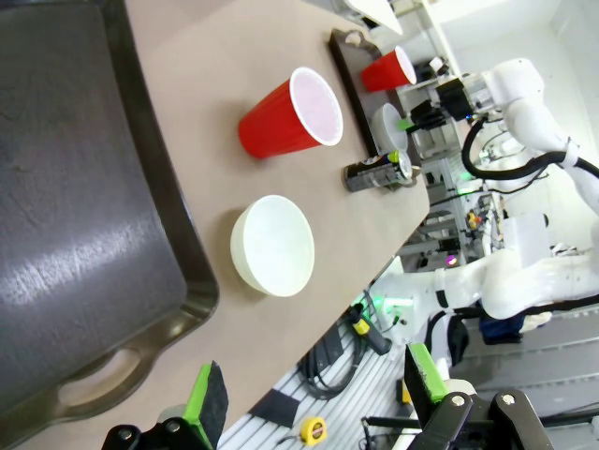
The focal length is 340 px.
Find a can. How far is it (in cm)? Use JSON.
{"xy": [379, 172], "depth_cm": 54.7}
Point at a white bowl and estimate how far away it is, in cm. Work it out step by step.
Location: (273, 246)
Endpoints: (271, 195), (271, 295)
Size in the image = 295 - 195 = 100 px
Real size: about 10.9 cm
Depth = focal length * real size / size in the image = 340 * 10.9 / 100 = 37.1 cm
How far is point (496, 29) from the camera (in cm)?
301.2
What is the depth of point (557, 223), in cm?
322.5
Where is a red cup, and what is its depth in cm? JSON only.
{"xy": [285, 116], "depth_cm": 35.1}
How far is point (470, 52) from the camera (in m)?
3.42
